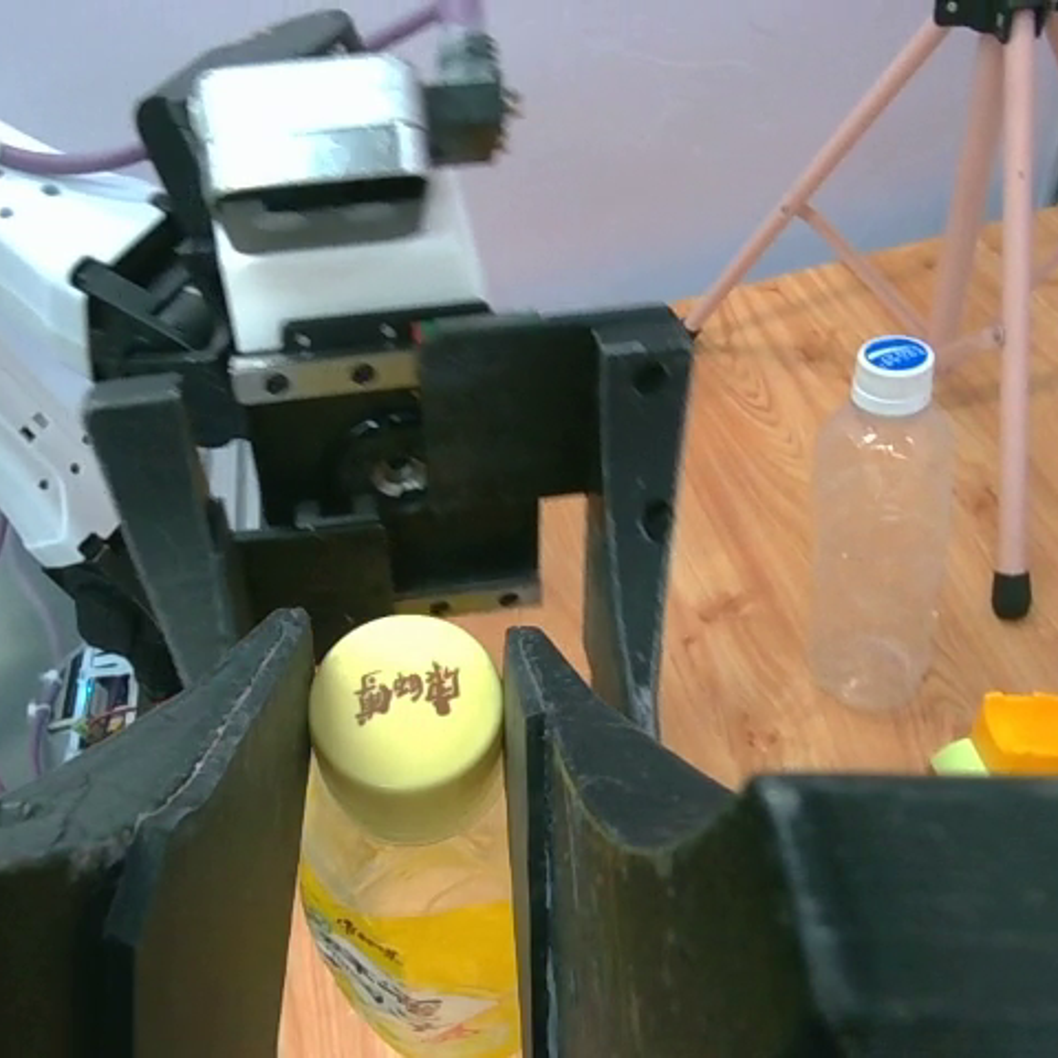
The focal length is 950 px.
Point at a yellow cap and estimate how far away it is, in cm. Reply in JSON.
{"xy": [406, 684], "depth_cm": 13.6}
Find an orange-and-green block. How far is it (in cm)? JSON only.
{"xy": [1043, 732], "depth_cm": 42.4}
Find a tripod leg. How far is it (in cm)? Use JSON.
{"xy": [920, 49], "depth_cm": 50.6}
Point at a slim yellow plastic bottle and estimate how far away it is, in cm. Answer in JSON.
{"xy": [406, 882], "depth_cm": 15.1}
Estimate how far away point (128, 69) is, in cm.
65.3
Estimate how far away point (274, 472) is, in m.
0.237
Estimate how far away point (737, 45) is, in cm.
69.6
